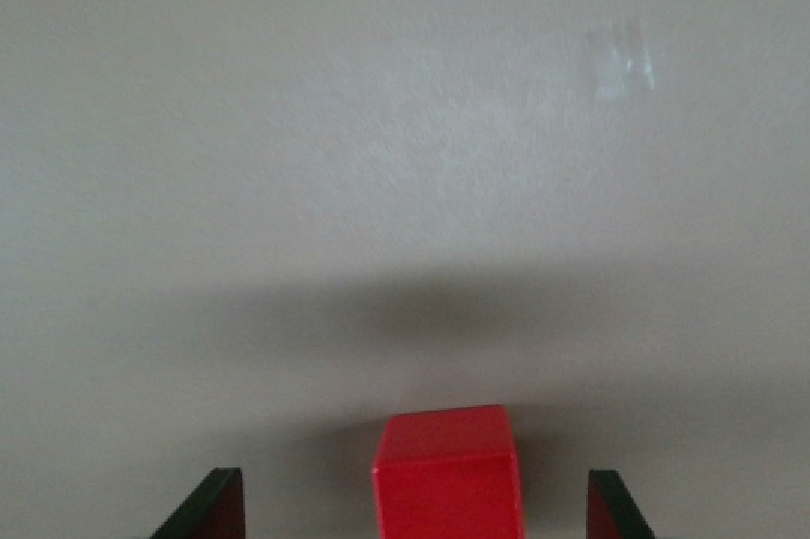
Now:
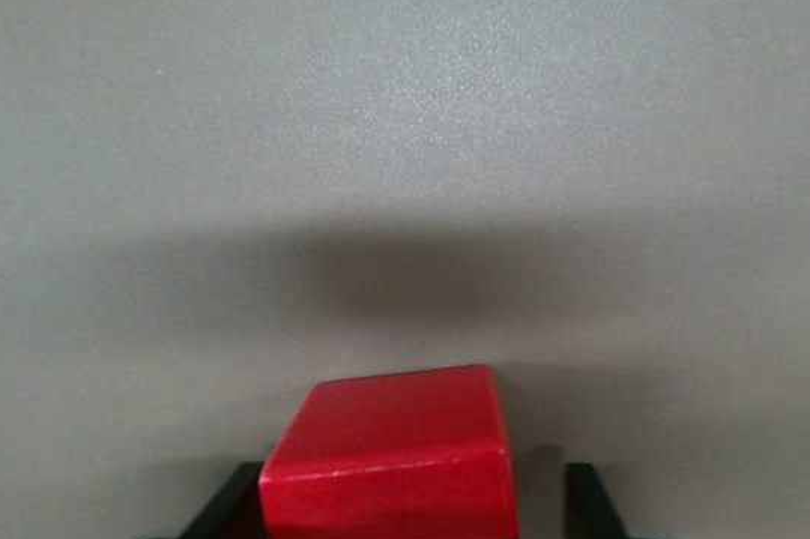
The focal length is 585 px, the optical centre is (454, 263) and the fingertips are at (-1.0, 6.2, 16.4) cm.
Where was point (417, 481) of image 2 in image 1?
[460, 472]
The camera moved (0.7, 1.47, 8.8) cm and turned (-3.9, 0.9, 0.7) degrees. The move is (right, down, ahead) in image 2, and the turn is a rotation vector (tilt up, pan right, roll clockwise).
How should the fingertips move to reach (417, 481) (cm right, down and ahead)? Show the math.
Match in image 1: (460, 472)
Lens distortion: small
Without the rotation = (460, 472) rotated by (3.9, -0.9, -0.7) degrees = (453, 428)
Disparity in y = 428 − 481 = -53 px
Pixels from centre = 428 − 263 = 165 px
Depth = (focal length × move down − pixels from centre × move ahead) / disparity = (585 × 1.47 − 165 × 8.8) / (-53) = (859.95 − 1452) / (-53) = -592.05 / (-53) = 11.2 cm
Right of the camera = (x − centre x) × depth / focal length = (417 − 454) × 11.2 / 585 = -0.7 cm
Down from the camera = (y − centre y) × depth / focal length = (481 − 263) × 11.2 / 585 = 4.2 cm
From the fingertips = (right, down, depth) − fingertips = (-0.7, 4.2, 11.2) − (-1.0, 6.2, 16.4) = (0.3, -2.0, -5.2) cm
Would the fingertips close on that exact spot? no
